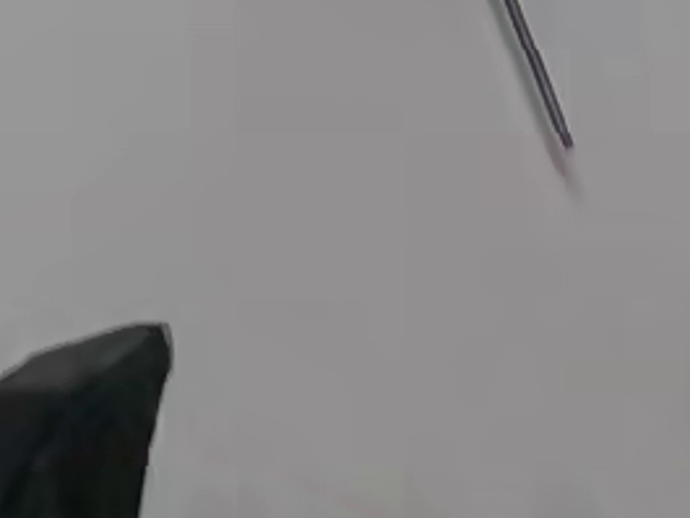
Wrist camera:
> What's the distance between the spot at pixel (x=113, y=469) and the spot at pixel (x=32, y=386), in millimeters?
11 mm
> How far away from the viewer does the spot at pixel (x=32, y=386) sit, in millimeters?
80 mm
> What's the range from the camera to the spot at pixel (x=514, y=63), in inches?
11.7 in
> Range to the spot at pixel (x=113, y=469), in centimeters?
8.6 cm
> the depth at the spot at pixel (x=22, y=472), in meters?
0.069 m
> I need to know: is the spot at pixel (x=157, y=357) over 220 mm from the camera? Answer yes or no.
no
